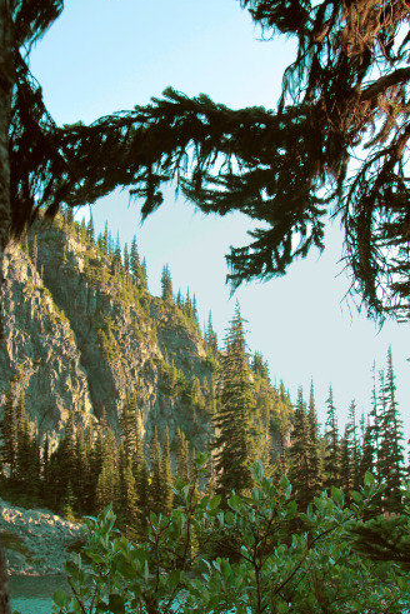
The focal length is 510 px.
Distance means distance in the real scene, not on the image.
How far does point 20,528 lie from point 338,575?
47410 millimetres

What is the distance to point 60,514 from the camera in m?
51.4

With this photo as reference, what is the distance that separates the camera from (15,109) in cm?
328

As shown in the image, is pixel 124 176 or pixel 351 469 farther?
pixel 351 469

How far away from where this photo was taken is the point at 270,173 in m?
4.38

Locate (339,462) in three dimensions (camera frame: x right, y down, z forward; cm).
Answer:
(974, 1130, 3698)

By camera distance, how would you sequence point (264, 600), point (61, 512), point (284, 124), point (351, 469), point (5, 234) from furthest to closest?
1. point (61, 512)
2. point (351, 469)
3. point (284, 124)
4. point (264, 600)
5. point (5, 234)

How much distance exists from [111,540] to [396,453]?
38098 mm

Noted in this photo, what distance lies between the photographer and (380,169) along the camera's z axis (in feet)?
14.9

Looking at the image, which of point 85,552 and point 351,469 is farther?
point 351,469

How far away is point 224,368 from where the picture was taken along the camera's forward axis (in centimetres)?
2938

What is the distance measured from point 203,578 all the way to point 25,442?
59046 millimetres

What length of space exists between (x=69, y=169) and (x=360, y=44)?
7.71 ft

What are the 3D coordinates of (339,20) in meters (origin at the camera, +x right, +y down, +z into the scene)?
(0.99, -2.12, 3.85)

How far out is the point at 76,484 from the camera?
50.1m

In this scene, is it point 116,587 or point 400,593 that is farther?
point 400,593

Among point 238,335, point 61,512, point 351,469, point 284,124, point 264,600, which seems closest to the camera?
point 264,600

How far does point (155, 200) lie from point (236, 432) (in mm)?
23239

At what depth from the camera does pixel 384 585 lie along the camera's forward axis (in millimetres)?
3535

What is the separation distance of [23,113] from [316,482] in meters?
26.8

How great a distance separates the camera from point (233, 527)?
277cm

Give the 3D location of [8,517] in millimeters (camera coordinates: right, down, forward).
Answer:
(-18069, 19248, 45186)

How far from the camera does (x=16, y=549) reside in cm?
3781
